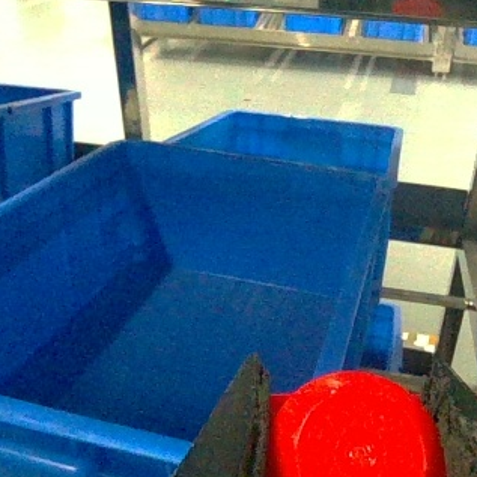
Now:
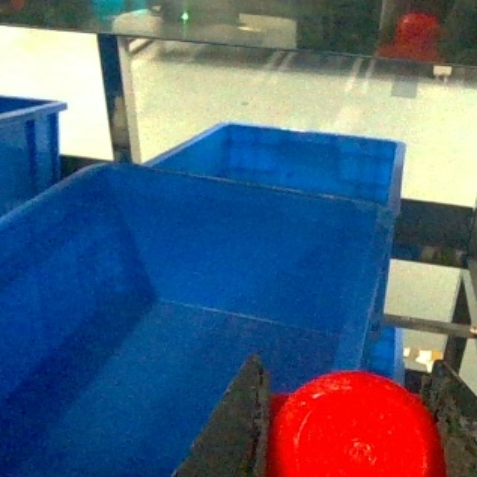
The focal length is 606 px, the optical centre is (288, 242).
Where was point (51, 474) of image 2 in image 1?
[84, 411]
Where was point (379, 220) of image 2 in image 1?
[377, 189]
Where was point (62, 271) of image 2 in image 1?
[88, 236]
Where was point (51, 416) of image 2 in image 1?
[81, 364]
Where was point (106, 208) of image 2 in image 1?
[126, 181]
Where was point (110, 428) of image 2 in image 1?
[134, 374]
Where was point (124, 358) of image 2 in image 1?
[144, 317]
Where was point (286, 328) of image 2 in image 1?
[292, 293]
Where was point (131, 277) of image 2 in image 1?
[148, 247]
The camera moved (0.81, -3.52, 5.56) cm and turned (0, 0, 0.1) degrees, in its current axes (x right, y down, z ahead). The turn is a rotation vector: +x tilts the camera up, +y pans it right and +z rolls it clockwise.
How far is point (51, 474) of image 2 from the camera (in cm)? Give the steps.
Match in image 1: (84, 411)
Lens distortion: small
Corrected for the turn = (84, 411) rotated by (0, 0, -0.1) degrees = (84, 411)
Parallax in y = 411 - 474 = -63 px
Pixels from centre = 411 - 242 = 169 px
Depth = (focal length * move down - pixels from centre * move ahead) / parallax = (606 * (-3.52) - 169 * 5.56) / (-63) = (-2133.12 - 939.64) / (-63) = -3072.76 / (-63) = 48.8 cm
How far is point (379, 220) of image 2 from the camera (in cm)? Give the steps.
Match in image 1: (377, 189)
Lens distortion: small
Corrected for the turn = (377, 189) rotated by (0, 0, -0.1) degrees = (377, 189)
Parallax in y = 189 - 220 = -31 px
Pixels from centre = 189 - 242 = -53 px
Depth = (focal length * move down - pixels from centre * move ahead) / parallax = (606 * (-3.52) - (-53) * 5.56) / (-31) = (-2133.12 - (-294.68)) / (-31) = -1838.44 / (-31) = 59.3 cm
